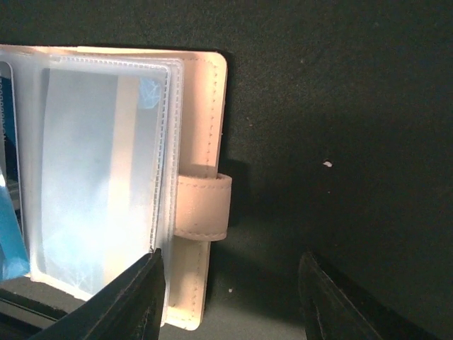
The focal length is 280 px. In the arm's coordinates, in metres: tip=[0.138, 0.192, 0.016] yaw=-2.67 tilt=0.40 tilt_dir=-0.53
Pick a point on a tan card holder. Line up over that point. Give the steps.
Tan card holder: at (203, 189)
Spot straight below the gripper: (237, 254)
Gap right in the image ≈ -0.010 m
Gap up in the image ≈ 0.027 m
Image right, in the arm's axes = (cos(yaw), sin(yaw)) = (cos(-2.67), sin(-2.67)) = (-0.891, -0.454)
Image up, in the arm's axes = (-sin(yaw), cos(yaw)) = (0.454, -0.891)
Move = gap right × image right + gap up × image up = -0.010 × (-0.891, -0.454) + 0.027 × (0.454, -0.891) = (0.021, -0.020) m
Target = tip + move = (0.138, 0.192) + (0.021, -0.020) = (0.159, 0.172) m
Length of the move = √(0.021² + (-0.020)²) = 0.029 m
Lined up to begin with (within 0.02 m)? 0.029 ≥ 0.02, so no
